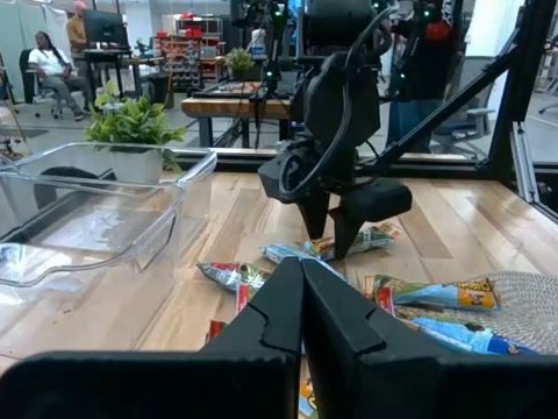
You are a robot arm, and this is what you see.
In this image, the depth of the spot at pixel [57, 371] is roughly 3 cm.
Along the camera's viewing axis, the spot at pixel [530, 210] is 61 cm out.
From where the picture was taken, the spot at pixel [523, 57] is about 66 cm away.
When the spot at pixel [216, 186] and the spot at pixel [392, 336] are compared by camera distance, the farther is the spot at pixel [216, 186].
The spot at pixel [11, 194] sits 47 cm from the camera.
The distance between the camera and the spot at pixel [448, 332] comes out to 30 cm.
